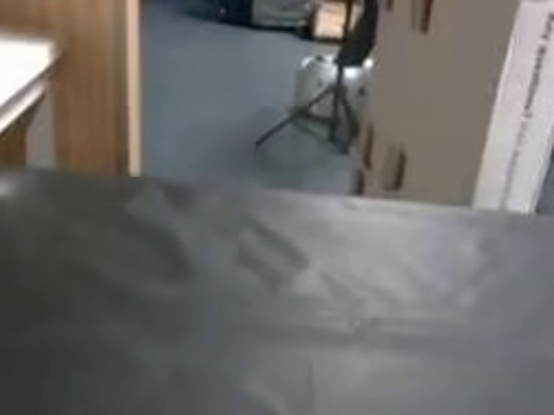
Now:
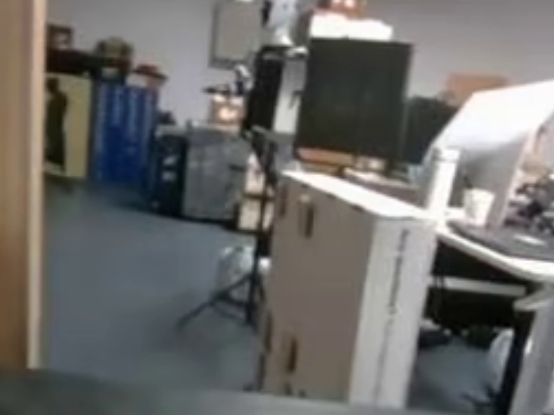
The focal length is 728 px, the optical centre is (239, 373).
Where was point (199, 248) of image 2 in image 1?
[274, 59]
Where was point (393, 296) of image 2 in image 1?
[531, 95]
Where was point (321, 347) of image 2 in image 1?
[436, 159]
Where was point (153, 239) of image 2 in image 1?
[225, 50]
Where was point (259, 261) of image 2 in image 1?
[343, 71]
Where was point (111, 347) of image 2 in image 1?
[190, 170]
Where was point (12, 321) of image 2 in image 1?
[110, 135]
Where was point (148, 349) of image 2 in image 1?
[229, 171]
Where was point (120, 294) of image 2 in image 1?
[195, 113]
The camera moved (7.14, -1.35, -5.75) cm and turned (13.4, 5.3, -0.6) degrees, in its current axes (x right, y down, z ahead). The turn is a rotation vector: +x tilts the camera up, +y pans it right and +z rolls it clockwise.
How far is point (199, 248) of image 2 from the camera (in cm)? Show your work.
Match in image 1: (274, 59)
Lens distortion: small
Corrected for the turn = (274, 59) rotated by (-13.4, -5.3, 0.6) degrees = (208, 246)
Parallax in x = 208 - 199 = 9 px, too small to triangulate
Depth by eye ≈ 511.6 cm
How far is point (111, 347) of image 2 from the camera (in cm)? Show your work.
Match in image 1: (190, 170)
Lens distortion: small
Corrected for the turn = (190, 170) rotated by (-13.4, -5.3, 0.6) degrees = (126, 343)
Parallax in x = 126 - 111 = 15 px
Pixels from centre = 126 - 239 = -113 px
Depth = (focal length * move right - pixels from centre * move ahead) / parallax = (728 * 7.14 - (-113) * (-5.75)) / 15 = (5197.92 - 649.75) / 15 = 4548.17 / 15 = 303.2 cm
